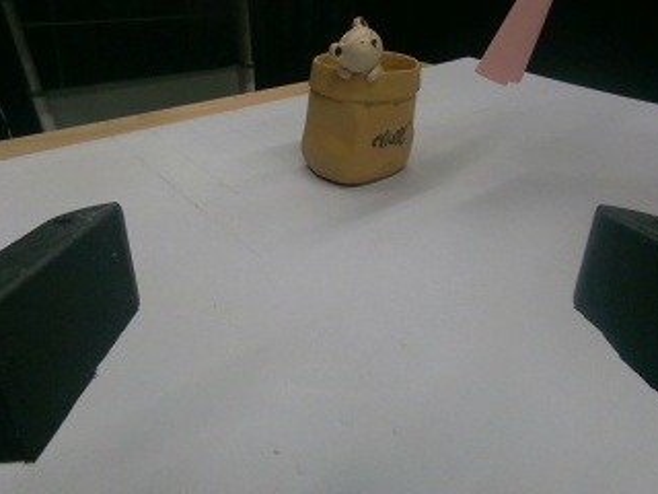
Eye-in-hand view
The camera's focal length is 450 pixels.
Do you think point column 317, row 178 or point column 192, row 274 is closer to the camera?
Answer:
point column 192, row 274
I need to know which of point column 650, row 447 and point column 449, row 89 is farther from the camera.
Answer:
point column 449, row 89
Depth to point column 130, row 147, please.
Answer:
roughly 36.4 cm
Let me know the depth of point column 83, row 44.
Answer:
roughly 147.0 cm
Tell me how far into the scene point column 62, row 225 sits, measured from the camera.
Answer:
roughly 7.7 cm
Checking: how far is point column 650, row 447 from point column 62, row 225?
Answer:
roughly 19.9 cm
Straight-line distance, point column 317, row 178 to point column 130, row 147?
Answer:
roughly 16.0 cm
